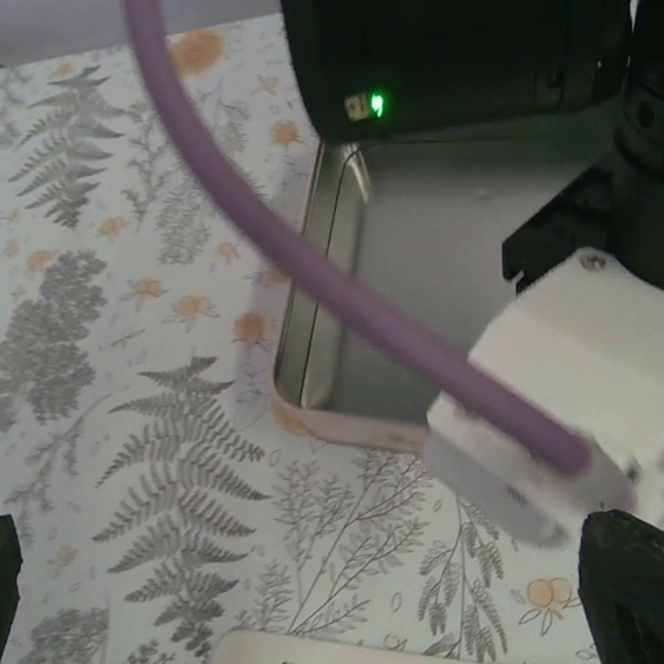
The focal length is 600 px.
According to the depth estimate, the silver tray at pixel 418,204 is 34.1 centimeters from the camera.
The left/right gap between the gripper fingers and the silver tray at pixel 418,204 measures 7.1 centimeters to the right.
